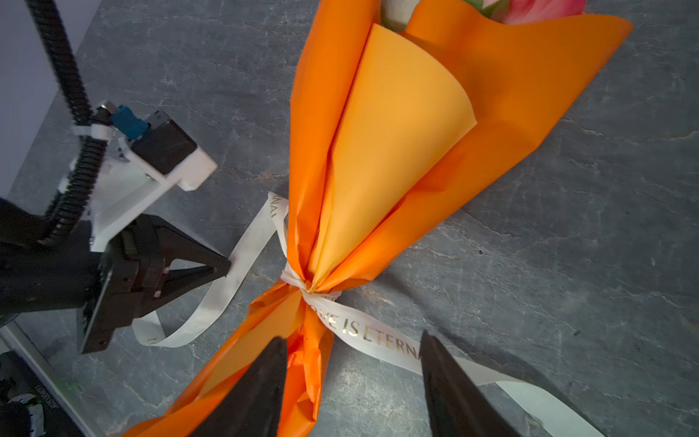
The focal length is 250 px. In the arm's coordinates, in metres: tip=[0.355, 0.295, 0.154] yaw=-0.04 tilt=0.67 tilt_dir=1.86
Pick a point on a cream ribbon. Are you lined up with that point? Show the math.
Cream ribbon: pixel (367, 334)
Where the gripper would land if lowered vertically: (387, 292)
Error right in the picture ≈ -0.009 m
Error up in the picture ≈ -0.020 m
Picture right, in the arm's axes = (cos(yaw), sin(yaw)) = (cos(-0.04), sin(-0.04)) = (0.999, -0.040)
Picture up, in the arm's axes = (-sin(yaw), cos(yaw)) = (0.040, 0.999)
Move = error right * picture right + error up * picture up = -0.009 * (0.999, -0.040) + (-0.020) * (0.040, 0.999) = (-0.010, -0.020) m
Target = tip + move = (0.355, 0.295) + (-0.010, -0.020) = (0.345, 0.275) m
Distance to move = sqrt((-0.010)^2 + (-0.020)^2) = 0.022 m
Lined up (within 0.02 m)? 0.022 >= 0.02, so no
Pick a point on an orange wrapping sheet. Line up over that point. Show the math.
Orange wrapping sheet: pixel (522, 70)
Where the gripper would land if lowered vertically: (387, 292)
Error right in the picture ≈ 0.103 m
Error up in the picture ≈ 0.150 m
Picture right, in the arm's axes = (cos(yaw), sin(yaw)) = (cos(-0.04), sin(-0.04)) = (0.999, -0.040)
Picture up, in the arm's axes = (-sin(yaw), cos(yaw)) = (0.040, 0.999)
Move = error right * picture right + error up * picture up = 0.103 * (0.999, -0.040) + 0.150 * (0.040, 0.999) = (0.109, 0.146) m
Target = tip + move = (0.355, 0.295) + (0.109, 0.146) = (0.464, 0.441) m
Distance to move = sqrt(0.109^2 + 0.146^2) = 0.182 m
Lined up before the move (within 0.02 m)? 0.182 >= 0.02, so no
